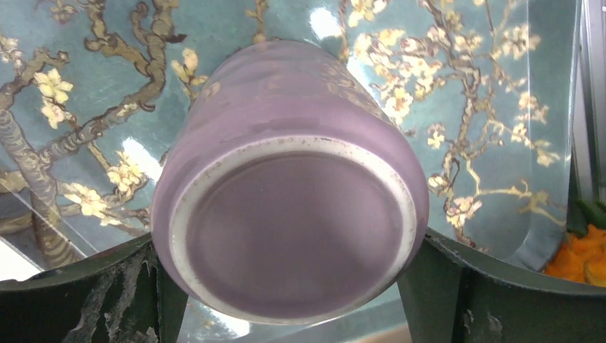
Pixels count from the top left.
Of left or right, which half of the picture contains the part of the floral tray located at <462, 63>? right
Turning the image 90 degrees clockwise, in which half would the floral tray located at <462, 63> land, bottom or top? bottom
